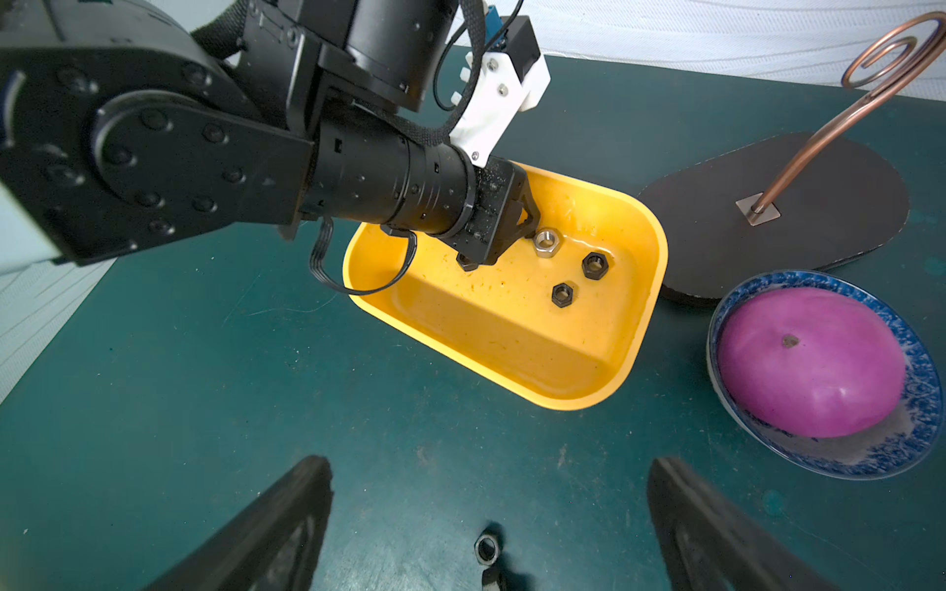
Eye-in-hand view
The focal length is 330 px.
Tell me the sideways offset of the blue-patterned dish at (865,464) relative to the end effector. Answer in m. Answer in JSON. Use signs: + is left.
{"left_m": -0.214}
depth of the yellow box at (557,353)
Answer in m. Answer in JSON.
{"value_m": 0.287}
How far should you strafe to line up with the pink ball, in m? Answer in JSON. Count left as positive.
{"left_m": -0.185}
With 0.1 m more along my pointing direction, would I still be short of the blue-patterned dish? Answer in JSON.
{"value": false}
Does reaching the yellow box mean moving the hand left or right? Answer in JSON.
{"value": "right"}
